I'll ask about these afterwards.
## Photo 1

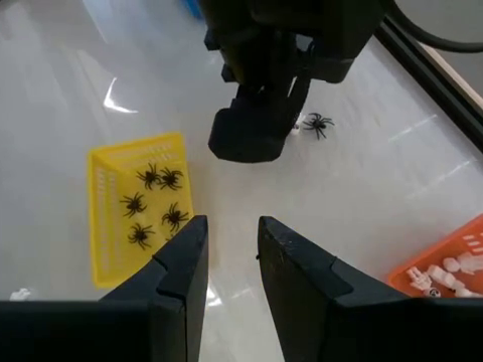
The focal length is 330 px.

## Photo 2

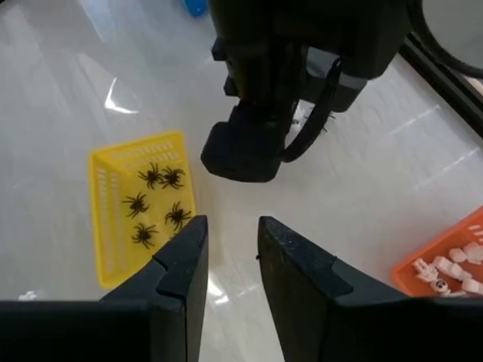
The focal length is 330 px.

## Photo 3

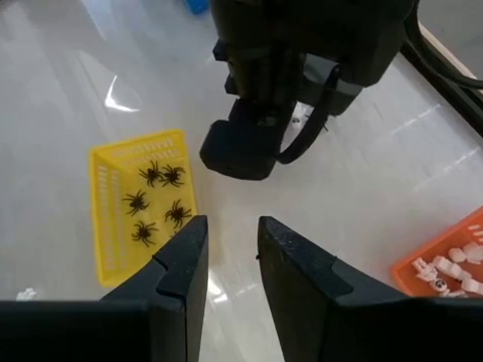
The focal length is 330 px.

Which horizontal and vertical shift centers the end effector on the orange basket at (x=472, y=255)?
Right 24.4 cm, then down 12.3 cm.
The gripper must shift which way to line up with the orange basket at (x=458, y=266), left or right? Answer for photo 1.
Right.
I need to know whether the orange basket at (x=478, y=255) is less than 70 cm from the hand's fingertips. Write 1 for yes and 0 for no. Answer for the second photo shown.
1
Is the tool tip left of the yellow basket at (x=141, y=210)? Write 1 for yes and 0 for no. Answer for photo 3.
0
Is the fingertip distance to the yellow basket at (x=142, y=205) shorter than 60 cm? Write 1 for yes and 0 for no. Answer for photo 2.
1
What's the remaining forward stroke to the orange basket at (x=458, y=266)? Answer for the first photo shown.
About 17.2 cm.
